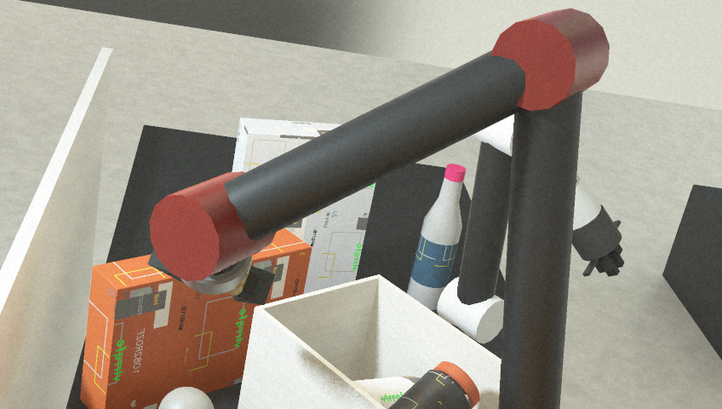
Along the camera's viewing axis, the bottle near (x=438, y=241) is 163 centimeters out.
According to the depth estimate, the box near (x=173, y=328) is 128 centimeters from the camera.
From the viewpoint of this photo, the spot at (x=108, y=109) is 446 centimeters away.
